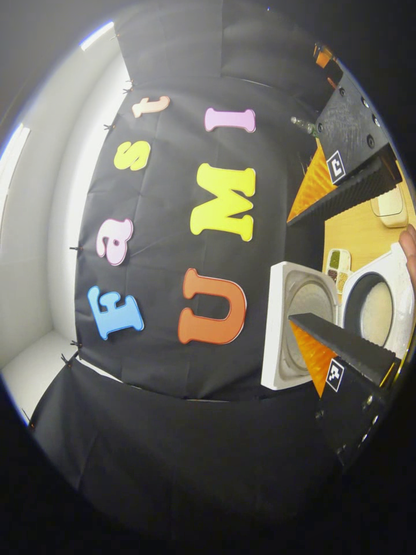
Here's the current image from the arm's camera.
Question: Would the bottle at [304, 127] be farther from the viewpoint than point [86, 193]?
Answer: No.

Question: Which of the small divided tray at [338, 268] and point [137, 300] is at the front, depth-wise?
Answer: That would be the small divided tray at [338, 268].

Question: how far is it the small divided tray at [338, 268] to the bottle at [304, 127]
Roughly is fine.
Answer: About 66 centimeters apart.

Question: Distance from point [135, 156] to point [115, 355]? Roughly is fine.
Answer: Best guess: 99 centimeters.

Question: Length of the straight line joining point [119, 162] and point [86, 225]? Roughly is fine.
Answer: I get 39 centimeters.

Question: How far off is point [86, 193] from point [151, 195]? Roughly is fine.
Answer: It's about 50 centimeters.

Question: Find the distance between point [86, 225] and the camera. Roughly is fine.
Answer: Its depth is about 75 centimeters.

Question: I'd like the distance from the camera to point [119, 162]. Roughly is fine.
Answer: 70 centimeters, roughly.

